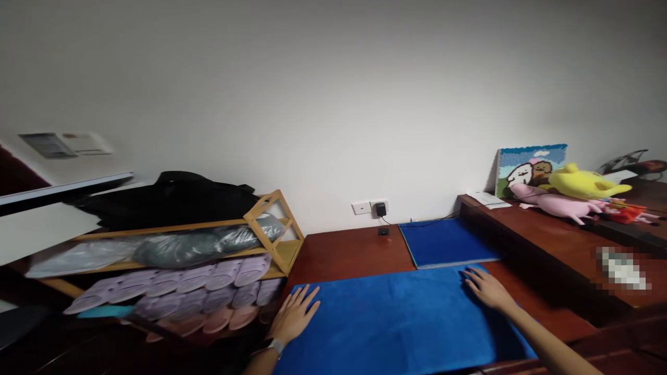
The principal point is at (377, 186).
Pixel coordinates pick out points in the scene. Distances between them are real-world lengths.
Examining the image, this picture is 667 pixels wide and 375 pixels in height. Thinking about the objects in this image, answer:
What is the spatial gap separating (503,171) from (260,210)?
3.317ft

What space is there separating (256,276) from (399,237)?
60.2cm

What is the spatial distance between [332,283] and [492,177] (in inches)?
36.08

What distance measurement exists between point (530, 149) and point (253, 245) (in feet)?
3.991

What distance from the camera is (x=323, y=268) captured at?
65.9 cm

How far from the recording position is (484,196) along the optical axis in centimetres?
82.9

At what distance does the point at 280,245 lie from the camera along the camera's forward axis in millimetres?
810

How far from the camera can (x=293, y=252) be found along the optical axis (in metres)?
0.764

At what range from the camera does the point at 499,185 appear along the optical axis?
2.634 ft

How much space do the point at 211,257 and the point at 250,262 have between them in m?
0.158

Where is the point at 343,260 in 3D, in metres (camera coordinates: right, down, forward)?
(-0.141, 0.403, 0.687)

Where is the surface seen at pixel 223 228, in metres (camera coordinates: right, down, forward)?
(-0.530, 0.193, 0.574)

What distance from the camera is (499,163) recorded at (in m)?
0.764

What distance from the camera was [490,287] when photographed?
0.487m

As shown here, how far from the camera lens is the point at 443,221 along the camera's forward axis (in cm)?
87.3

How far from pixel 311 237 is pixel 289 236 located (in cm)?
11.1

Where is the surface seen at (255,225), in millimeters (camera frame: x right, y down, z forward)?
(-374, 157, 510)

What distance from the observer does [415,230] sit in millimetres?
824
